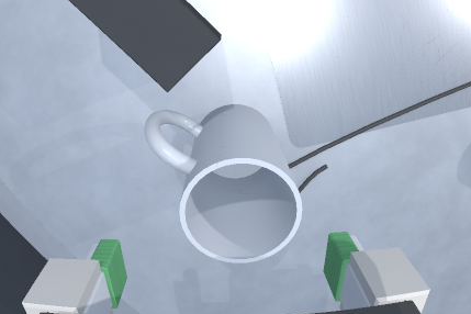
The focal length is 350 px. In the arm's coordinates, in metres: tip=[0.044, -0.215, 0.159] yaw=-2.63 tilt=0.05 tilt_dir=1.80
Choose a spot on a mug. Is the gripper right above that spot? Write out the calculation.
Mug: at (235, 194)
Where the gripper would land: (223, 138)
Error right in the picture ≈ 0.009 m
Error up in the picture ≈ -0.036 m
Picture right, in the arm's axes = (cos(yaw), sin(yaw)) = (cos(-2.63), sin(-2.63)) = (-0.872, -0.490)
Picture up, in the arm's axes = (-sin(yaw), cos(yaw)) = (0.490, -0.872)
Move = error right * picture right + error up * picture up = 0.009 * (-0.872, -0.490) + (-0.036) * (0.490, -0.872) = (-0.025, 0.027) m
New position = tip + move = (0.044, -0.215) + (-0.025, 0.027) = (0.019, -0.188) m
Length of the move = sqrt((-0.025)^2 + 0.027^2) = 0.037 m
Lined up (within 0.02 m)? 0.037 >= 0.02, so no
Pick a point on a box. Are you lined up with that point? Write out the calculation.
Box: at (134, 7)
Where the gripper would land: (223, 138)
Error right in the picture ≈ -0.046 m
Error up in the picture ≈ 0.104 m
Picture right, in the arm's axes = (cos(yaw), sin(yaw)) = (cos(-2.63), sin(-2.63)) = (-0.872, -0.490)
Picture up, in the arm's axes = (-sin(yaw), cos(yaw)) = (0.490, -0.872)
Move = error right * picture right + error up * picture up = -0.046 * (-0.872, -0.490) + 0.104 * (0.490, -0.872) = (0.091, -0.068) m
New position = tip + move = (0.044, -0.215) + (0.091, -0.068) = (0.135, -0.283) m
Length of the move = sqrt(0.091^2 + (-0.068)^2) = 0.114 m
Lined up (within 0.02 m)? 0.114 >= 0.02, so no
